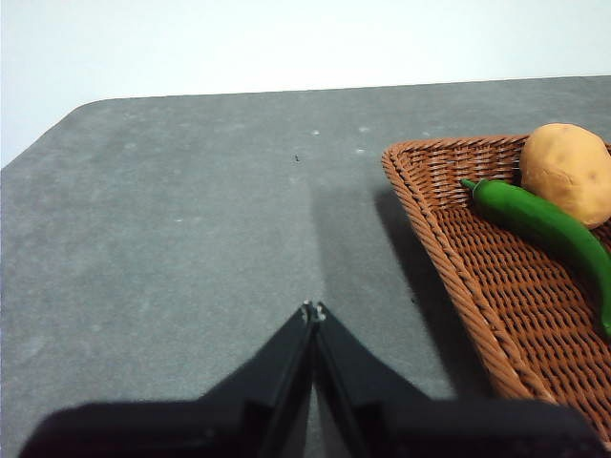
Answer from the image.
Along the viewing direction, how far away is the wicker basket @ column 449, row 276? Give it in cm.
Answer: 23.0 cm.
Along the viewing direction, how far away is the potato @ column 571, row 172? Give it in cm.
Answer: 31.8 cm.
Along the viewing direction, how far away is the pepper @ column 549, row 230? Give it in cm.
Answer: 31.2 cm.
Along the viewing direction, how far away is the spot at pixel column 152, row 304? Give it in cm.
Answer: 30.7 cm.
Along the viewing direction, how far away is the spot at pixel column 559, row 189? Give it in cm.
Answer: 32.1 cm.
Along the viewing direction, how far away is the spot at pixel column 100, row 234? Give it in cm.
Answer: 38.2 cm.
